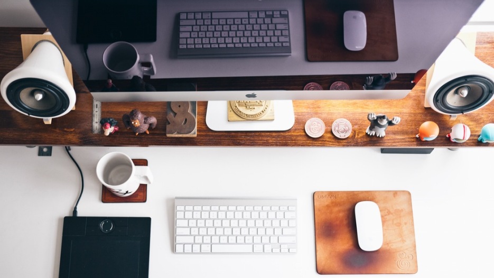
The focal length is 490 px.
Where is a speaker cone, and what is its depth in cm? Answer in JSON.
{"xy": [37, 98], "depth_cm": 95.6}
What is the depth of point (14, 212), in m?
1.132
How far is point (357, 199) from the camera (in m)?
1.146
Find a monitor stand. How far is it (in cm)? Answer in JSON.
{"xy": [273, 125], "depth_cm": 108.7}
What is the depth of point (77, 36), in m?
0.922
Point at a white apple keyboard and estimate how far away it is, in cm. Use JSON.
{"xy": [235, 225], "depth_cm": 113.7}
